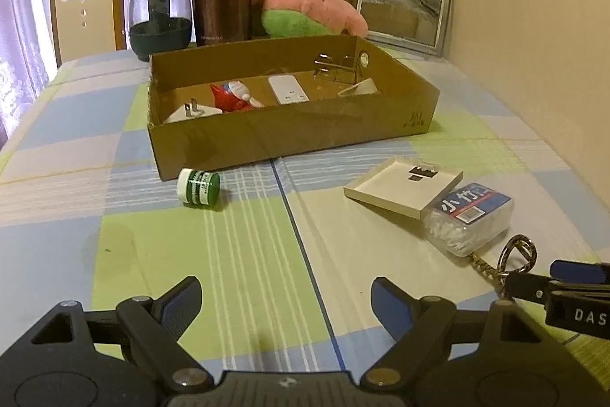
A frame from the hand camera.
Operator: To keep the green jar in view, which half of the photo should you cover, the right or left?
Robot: right
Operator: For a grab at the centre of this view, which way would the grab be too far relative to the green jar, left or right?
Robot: right
